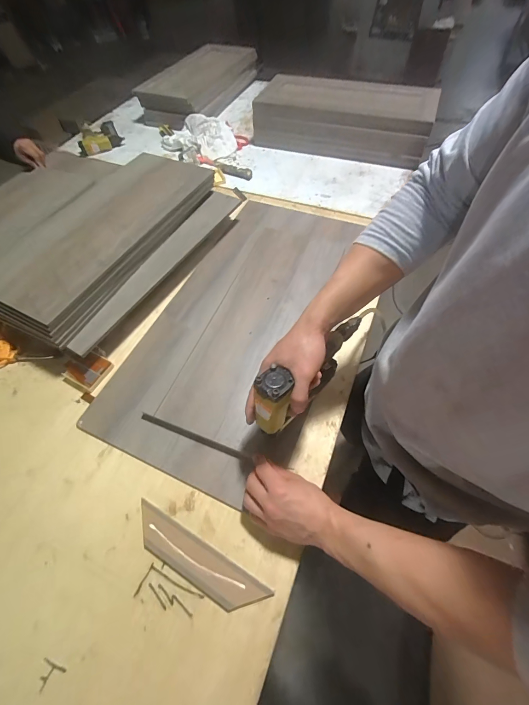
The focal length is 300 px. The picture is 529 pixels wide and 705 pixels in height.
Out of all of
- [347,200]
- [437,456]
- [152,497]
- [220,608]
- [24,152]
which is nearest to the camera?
[437,456]

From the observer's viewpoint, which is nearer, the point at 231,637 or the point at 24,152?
the point at 231,637

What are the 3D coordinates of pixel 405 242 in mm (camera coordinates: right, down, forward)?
(169, -133, 367)

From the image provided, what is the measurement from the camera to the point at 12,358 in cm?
61.8

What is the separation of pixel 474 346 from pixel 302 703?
135.9cm

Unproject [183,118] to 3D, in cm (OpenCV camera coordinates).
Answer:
(-31.3, -90.4, 115.1)

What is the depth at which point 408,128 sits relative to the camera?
88.1 cm

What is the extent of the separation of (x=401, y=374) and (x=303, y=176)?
2.709 ft

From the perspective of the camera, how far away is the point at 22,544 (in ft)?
1.465

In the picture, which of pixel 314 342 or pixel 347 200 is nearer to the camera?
pixel 314 342

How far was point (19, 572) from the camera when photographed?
1.416 feet

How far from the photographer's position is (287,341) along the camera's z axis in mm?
393

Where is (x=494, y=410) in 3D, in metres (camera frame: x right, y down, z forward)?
(0.193, 0.048, 0.259)

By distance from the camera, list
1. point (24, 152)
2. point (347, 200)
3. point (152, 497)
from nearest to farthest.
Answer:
point (152, 497) < point (347, 200) < point (24, 152)

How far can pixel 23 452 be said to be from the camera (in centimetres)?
51.7

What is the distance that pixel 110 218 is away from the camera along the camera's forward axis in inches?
26.49

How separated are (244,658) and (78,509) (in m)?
0.304

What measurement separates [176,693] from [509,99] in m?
0.699

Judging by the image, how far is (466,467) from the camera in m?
0.322

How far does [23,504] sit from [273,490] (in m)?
0.399

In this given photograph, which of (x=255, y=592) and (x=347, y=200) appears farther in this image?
(x=347, y=200)

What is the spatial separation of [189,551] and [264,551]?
10.7 centimetres

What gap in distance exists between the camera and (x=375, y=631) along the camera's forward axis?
112.2 centimetres
